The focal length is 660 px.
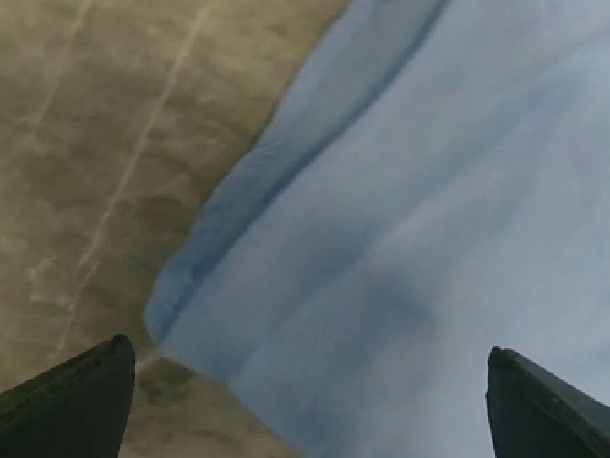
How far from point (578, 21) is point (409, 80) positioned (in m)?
0.05

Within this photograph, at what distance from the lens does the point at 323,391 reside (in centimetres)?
20.2

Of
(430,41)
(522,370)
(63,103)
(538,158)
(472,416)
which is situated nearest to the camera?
(522,370)

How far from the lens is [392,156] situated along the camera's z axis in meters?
0.18

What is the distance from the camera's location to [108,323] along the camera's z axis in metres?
0.17

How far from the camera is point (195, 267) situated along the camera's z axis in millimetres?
177

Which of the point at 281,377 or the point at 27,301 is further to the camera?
the point at 281,377

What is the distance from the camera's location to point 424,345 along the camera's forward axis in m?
0.21

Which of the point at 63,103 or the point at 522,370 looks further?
the point at 63,103

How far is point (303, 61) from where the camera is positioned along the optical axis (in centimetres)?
16.9

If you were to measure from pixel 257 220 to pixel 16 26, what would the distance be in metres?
0.07

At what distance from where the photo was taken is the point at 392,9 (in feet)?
0.56

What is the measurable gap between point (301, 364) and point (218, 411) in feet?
0.09

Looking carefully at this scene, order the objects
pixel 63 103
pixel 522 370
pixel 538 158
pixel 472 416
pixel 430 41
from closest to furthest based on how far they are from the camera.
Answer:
1. pixel 522 370
2. pixel 63 103
3. pixel 430 41
4. pixel 538 158
5. pixel 472 416

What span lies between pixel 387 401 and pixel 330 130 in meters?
0.09

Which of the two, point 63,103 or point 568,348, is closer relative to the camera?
point 63,103

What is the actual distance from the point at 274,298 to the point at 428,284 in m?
0.05

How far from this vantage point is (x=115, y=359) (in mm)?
138

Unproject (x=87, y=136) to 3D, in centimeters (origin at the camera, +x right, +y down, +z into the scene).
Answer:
(-5.1, -2.2, 15.9)

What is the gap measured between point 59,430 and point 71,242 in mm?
65

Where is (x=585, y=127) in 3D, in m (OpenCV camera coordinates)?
(0.086, -0.031, 0.200)

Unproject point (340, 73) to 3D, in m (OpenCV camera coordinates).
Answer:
(0.009, -0.040, 0.173)

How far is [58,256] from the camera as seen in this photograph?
165mm
